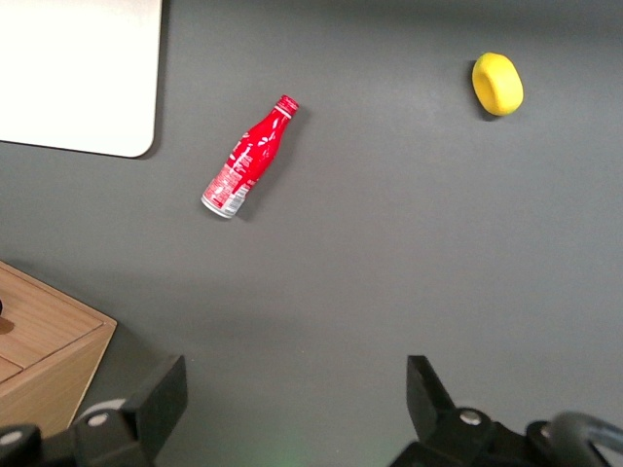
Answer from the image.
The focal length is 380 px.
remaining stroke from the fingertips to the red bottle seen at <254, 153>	14.4 inches
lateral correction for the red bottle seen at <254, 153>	Left
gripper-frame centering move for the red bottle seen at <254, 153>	Left 2.9 inches, up 4.6 inches
